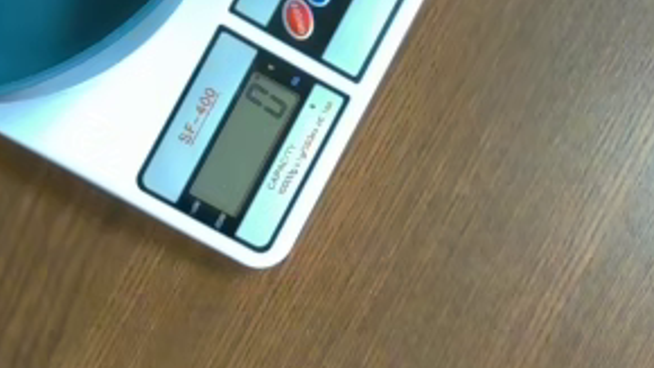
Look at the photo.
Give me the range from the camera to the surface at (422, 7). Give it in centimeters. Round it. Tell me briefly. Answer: The surface at (422, 7) appears at a camera distance of 30cm.
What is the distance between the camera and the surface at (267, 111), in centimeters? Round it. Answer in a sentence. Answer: The distance between the lens and the surface at (267, 111) is 28cm.
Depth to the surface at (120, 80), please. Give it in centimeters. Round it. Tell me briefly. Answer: The surface at (120, 80) lies at roughly 27cm from the camera.
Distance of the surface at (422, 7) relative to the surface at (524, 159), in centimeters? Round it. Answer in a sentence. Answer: Between the surface at (524, 159) and the surface at (422, 7), the distance is 7cm.
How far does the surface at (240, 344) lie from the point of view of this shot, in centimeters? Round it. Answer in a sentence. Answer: In this image, the depth of the surface at (240, 344) is roughly 28cm.
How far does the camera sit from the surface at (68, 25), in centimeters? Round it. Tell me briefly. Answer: The depth of the surface at (68, 25) is 25cm.
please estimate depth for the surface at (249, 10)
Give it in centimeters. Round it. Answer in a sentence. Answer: Looking through the camera, the surface at (249, 10) is about 28cm away.
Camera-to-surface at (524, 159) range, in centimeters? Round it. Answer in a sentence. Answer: In this image, the depth of the surface at (524, 159) is roughly 30cm.
